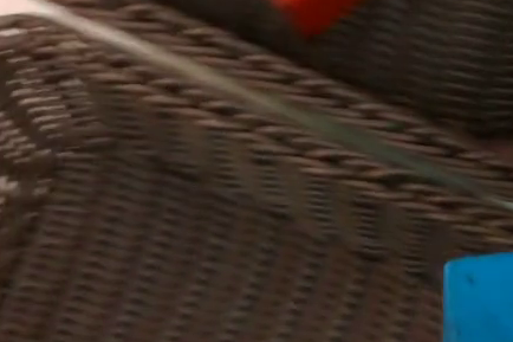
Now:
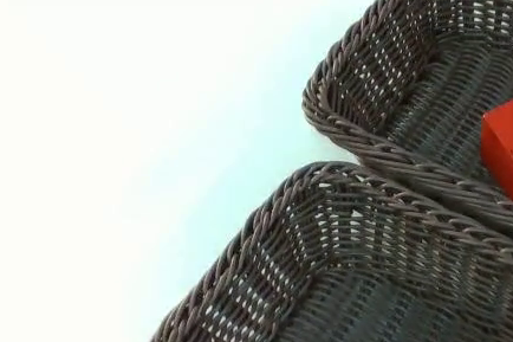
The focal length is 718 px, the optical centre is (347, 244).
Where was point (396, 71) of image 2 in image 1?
out of view
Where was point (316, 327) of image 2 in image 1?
[67, 245]
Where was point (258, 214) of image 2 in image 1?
out of view
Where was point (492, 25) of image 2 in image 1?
out of view
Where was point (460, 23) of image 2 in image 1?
out of view
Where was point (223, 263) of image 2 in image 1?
out of view
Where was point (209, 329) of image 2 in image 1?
out of view
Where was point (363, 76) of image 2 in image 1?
out of view
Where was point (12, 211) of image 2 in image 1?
out of view
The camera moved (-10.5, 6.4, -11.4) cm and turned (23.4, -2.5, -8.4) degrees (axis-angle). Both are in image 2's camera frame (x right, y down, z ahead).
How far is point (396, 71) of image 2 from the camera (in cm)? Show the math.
Same point in image 1: out of view, so can't triangulate
Depth ≈ 50.2 cm
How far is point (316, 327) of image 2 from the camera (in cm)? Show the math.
Same point in image 1: (67, 245)
Lens distortion: small
With the camera's turn undone = (67, 245) rotated by (-23.4, 2.5, 8.4) degrees = (64, 509)
Shift in x = 64 - 316 = -252 px
Pixels from centre = 64 - 347 = -283 px
Depth = (focal length × move right - pixels from centre × move ahead) / shift = (718 × (-10.5) - (-283) × (-11.4)) / (-252) = (-7539 - 3226.2) / (-252) = -10765.2 / (-252) = 42.7 cm
